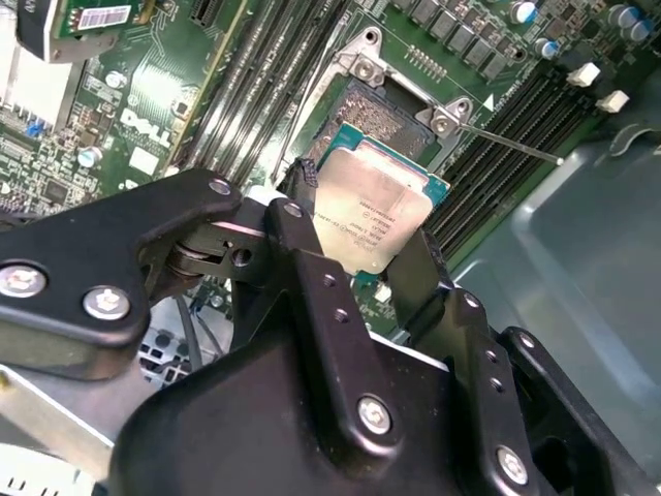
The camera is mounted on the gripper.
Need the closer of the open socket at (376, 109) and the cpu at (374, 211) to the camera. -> The cpu
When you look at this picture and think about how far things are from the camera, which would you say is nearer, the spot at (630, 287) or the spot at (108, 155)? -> The spot at (630, 287)
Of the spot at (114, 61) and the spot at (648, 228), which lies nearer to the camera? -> The spot at (648, 228)
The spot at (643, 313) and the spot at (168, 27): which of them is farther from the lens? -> The spot at (168, 27)
